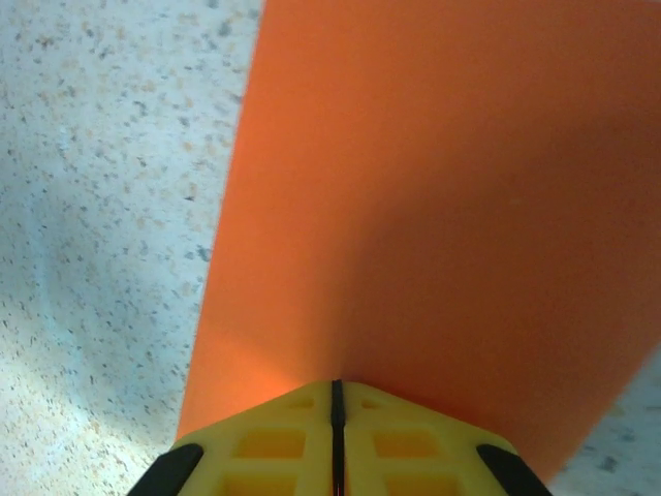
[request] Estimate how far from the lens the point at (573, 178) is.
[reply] About 2.6 in from the camera.
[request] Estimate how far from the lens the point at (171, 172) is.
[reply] About 4.5 in from the camera.
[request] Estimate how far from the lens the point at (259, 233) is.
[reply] About 4.1 in from the camera.
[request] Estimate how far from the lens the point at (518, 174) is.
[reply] About 2.8 in from the camera.
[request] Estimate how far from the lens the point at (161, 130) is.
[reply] About 4.5 in from the camera.
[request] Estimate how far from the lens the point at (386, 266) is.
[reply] About 3.4 in from the camera.
